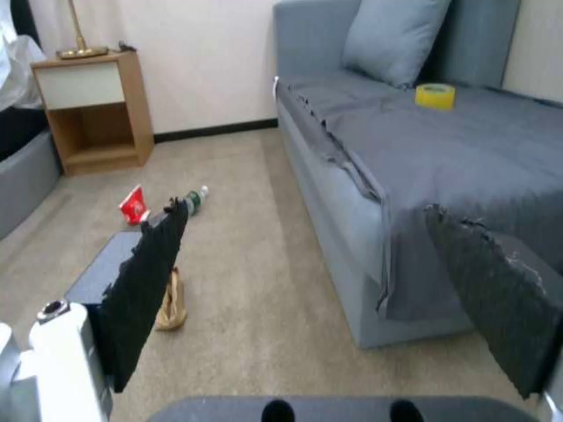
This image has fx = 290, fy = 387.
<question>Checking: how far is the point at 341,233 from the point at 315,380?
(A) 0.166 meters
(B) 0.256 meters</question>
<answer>(B) 0.256 meters</answer>
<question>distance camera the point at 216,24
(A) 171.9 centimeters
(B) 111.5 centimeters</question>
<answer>(A) 171.9 centimeters</answer>
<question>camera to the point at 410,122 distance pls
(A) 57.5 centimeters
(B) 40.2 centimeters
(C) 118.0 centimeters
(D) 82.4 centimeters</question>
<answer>(D) 82.4 centimeters</answer>
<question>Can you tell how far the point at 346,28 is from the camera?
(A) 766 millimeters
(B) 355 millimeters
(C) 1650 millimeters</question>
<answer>(C) 1650 millimeters</answer>
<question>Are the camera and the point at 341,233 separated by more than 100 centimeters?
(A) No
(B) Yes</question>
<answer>(A) No</answer>
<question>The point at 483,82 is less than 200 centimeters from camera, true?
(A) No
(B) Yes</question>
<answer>(B) Yes</answer>
